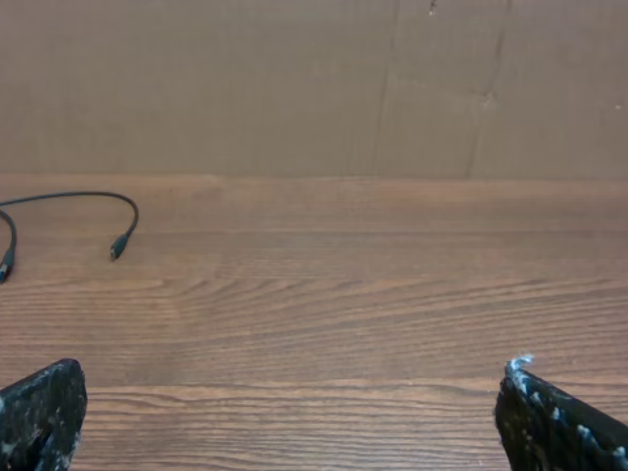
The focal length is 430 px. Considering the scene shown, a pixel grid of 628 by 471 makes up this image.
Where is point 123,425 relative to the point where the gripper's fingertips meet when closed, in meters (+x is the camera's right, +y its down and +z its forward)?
(-0.115, 0.086, 0.166)

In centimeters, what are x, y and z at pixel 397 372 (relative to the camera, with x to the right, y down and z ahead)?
(6.1, 10.0, 31.4)

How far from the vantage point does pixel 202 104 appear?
56.2 cm

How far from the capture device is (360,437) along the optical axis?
0.874 ft

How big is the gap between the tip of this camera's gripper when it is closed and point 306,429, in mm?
196

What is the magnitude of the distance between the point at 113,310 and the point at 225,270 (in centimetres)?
10.7

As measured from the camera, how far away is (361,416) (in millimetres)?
279

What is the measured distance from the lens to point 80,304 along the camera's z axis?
1.166 feet

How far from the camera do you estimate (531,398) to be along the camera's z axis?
8.5cm

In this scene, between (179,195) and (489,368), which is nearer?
(489,368)

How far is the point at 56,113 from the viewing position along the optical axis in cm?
55.1

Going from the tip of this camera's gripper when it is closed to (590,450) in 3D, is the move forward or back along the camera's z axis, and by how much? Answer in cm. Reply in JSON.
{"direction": "back", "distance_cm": 2.7}

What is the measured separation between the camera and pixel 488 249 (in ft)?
1.548

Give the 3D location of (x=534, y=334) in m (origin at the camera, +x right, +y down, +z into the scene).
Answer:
(0.182, 0.082, 0.358)

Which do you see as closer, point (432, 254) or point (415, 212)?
point (432, 254)

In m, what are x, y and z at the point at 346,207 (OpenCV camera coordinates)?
(0.040, -0.035, 0.538)

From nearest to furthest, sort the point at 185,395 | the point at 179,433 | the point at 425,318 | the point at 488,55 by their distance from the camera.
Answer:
the point at 179,433 < the point at 185,395 < the point at 425,318 < the point at 488,55

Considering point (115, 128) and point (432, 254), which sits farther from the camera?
point (115, 128)

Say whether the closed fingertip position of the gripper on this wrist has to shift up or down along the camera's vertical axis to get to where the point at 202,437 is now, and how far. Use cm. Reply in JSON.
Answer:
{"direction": "down", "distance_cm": 9.1}

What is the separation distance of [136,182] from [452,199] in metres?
0.428

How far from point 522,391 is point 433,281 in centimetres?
33.3

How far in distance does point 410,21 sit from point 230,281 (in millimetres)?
396

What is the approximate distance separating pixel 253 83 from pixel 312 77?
0.255ft

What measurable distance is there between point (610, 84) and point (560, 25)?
120 mm

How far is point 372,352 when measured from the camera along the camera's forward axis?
330mm

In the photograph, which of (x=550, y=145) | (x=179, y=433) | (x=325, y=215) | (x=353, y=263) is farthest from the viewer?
(x=550, y=145)

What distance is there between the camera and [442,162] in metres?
0.636
